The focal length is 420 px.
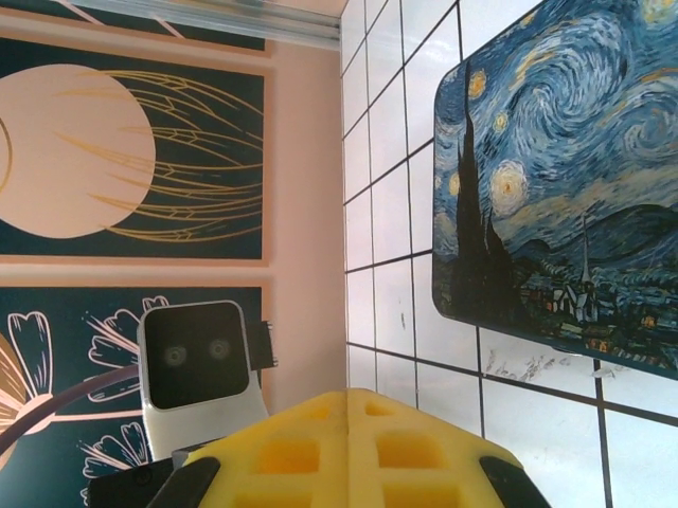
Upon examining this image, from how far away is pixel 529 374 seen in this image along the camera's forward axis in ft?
0.85

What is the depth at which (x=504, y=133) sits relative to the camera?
0.573ft

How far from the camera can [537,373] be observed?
25.4 cm

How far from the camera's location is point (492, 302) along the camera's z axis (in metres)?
0.18

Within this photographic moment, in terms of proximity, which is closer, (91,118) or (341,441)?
(341,441)

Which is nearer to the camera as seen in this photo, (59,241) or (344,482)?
(344,482)

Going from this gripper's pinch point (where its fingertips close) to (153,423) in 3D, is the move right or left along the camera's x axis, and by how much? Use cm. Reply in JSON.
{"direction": "left", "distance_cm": 7.7}

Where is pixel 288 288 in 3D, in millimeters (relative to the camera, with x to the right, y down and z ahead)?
(-78, 47, 657)

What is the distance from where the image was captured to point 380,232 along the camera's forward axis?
1.595 ft

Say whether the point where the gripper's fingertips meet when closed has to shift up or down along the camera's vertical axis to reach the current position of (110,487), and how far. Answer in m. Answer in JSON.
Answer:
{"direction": "down", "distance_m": 0.044}

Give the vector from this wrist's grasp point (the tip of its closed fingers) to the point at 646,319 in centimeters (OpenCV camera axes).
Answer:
(8.6, -1.7, 2.5)

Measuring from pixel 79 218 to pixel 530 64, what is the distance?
2.003 feet

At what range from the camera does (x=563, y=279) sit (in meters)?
0.15

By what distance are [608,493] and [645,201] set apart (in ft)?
0.55

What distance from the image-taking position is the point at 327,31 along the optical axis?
27.71 inches

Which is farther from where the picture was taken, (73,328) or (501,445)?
(73,328)

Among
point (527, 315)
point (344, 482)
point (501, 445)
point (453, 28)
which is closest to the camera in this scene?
point (344, 482)

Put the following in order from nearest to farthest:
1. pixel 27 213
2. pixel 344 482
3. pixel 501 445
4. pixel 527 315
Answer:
1. pixel 344 482
2. pixel 527 315
3. pixel 501 445
4. pixel 27 213

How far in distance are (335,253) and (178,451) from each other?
1.731 feet

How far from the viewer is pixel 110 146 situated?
0.61 metres

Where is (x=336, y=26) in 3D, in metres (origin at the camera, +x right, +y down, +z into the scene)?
(-0.004, -0.391, 0.702)

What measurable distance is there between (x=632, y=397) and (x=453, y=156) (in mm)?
144

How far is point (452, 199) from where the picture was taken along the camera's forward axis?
212mm

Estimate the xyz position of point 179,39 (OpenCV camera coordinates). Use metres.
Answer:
(-0.249, -0.343, 0.649)

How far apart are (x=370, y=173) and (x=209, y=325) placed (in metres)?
0.38

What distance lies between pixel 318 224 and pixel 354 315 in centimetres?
18.1

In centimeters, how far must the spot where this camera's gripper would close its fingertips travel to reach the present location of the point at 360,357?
45.7
